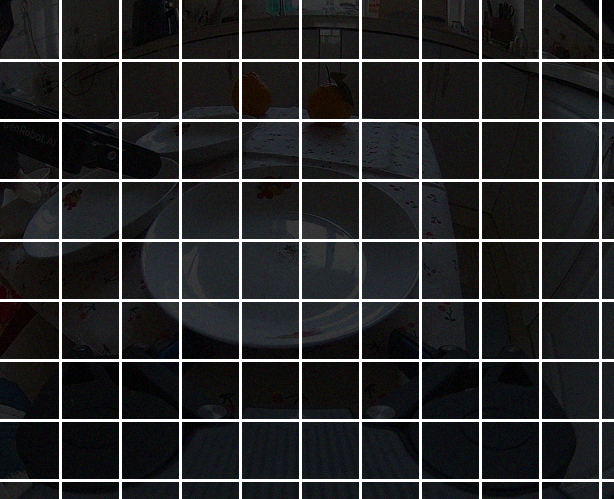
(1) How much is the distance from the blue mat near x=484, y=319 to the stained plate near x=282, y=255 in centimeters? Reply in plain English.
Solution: The direct distance between the blue mat near x=484, y=319 and the stained plate near x=282, y=255 works out to 89.6 centimetres.
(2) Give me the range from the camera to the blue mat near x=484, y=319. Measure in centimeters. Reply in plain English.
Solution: The distance from the camera to the blue mat near x=484, y=319 is 80.2 centimetres.
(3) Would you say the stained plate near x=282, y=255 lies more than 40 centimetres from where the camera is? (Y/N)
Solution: N
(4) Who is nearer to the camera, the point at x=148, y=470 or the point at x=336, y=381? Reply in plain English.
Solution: Weighing the point at x=148, y=470 against the point at x=336, y=381 for camera distance, the nearer is the point at x=148, y=470.
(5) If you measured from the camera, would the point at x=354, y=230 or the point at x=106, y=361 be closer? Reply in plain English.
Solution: Between the point at x=106, y=361 and the point at x=354, y=230, the nearer to the camera turns out to be the point at x=106, y=361.
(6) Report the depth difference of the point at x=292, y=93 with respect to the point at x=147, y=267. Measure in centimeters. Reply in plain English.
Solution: The range offset of the point at x=292, y=93 beyond the point at x=147, y=267 is 90.6 centimetres.
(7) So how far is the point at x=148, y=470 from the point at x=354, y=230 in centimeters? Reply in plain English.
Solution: Straight-line distance, the point at x=148, y=470 to the point at x=354, y=230: 20.4 centimetres.
